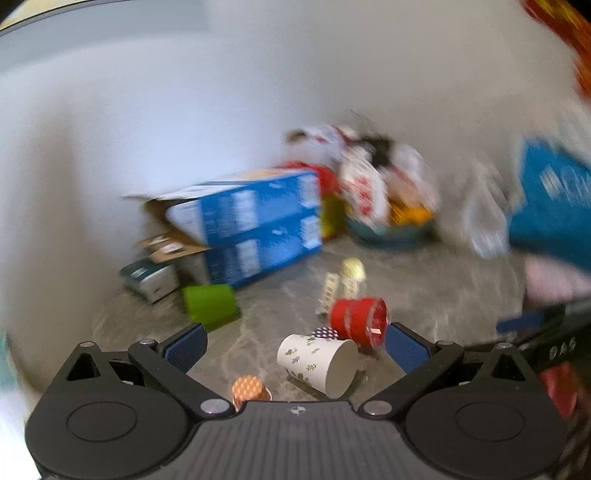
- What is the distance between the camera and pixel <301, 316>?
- 45.5cm
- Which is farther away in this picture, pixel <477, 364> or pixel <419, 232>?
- Pixel <419, 232>
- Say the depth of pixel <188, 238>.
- 53.0cm
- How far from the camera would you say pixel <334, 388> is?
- 28.0cm
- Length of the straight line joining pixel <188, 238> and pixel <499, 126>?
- 98.7cm
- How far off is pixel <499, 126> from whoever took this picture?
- 64.1cm
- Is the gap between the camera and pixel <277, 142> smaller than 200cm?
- Yes
